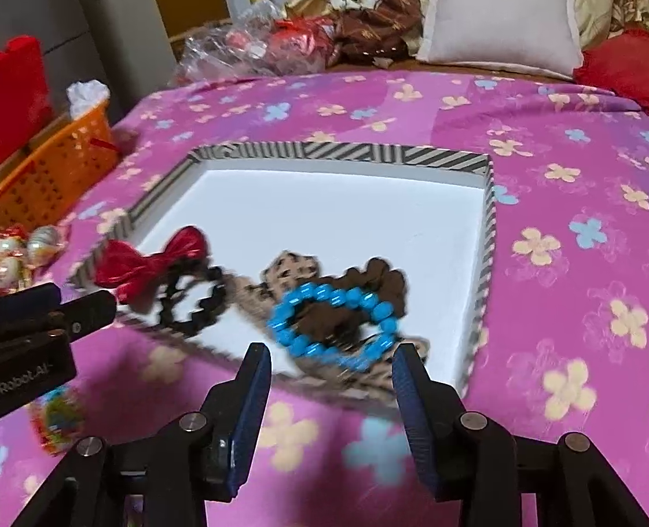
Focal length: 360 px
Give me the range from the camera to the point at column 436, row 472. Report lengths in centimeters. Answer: 6.5 centimeters.
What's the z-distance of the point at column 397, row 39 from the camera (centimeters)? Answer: 71.3 centimeters.
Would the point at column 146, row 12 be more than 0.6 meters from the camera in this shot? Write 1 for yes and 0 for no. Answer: 1
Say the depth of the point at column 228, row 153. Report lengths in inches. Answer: 15.1 inches.
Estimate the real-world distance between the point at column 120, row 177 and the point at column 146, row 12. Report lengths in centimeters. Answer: 114.7 centimeters.
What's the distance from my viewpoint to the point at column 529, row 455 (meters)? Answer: 0.065 meters.
